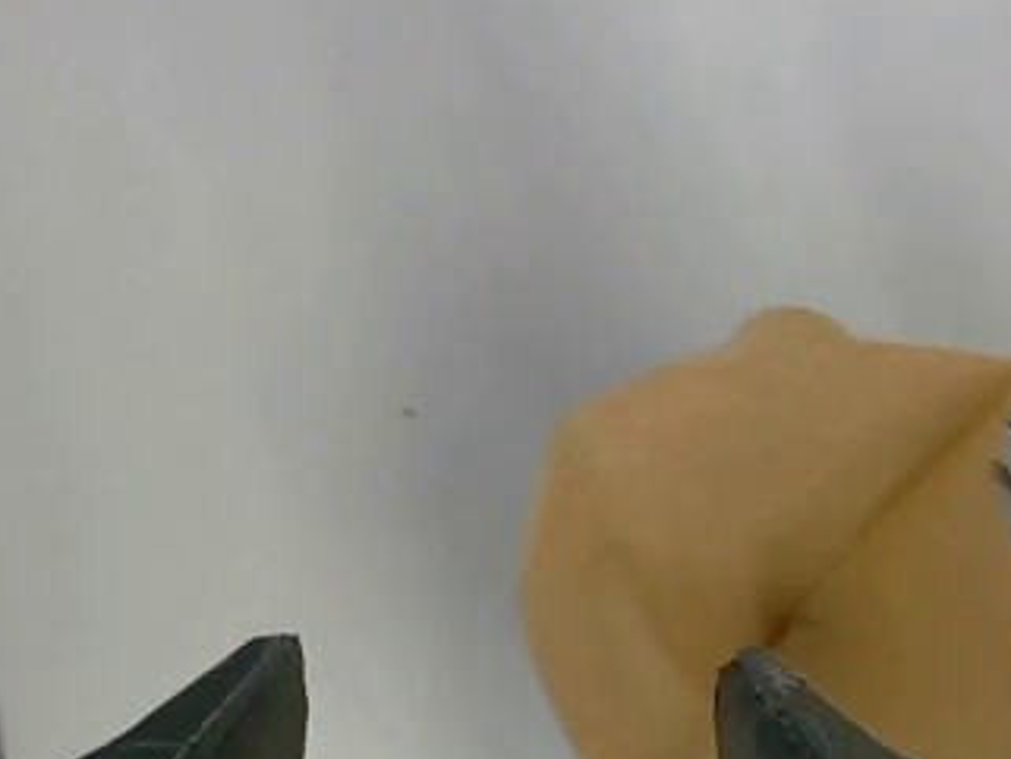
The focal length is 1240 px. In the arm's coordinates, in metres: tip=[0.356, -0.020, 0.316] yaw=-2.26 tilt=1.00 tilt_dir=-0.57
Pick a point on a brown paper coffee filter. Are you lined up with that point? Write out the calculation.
Brown paper coffee filter: at (782, 489)
Spot straight below the gripper: (584, 674)
Gap right in the image ≈ 0.036 m
Gap up in the image ≈ 0.033 m
Image right, in the arm's axes = (cos(yaw), sin(yaw)) = (cos(-2.26), sin(-2.26)) = (-0.636, -0.772)
Image up, in the arm's axes = (-sin(yaw), cos(yaw)) = (0.772, -0.636)
Move = gap right * image right + gap up * image up = 0.036 * (-0.636, -0.772) + 0.033 * (0.772, -0.636) = (0.003, -0.049) m
Target = tip + move = (0.356, -0.020) + (0.003, -0.049) = (0.359, -0.069) m
Length of the move = sqrt(0.003^2 + (-0.049)^2) = 0.049 m
Lined up (within 0.02 m)? 0.049 >= 0.02, so no
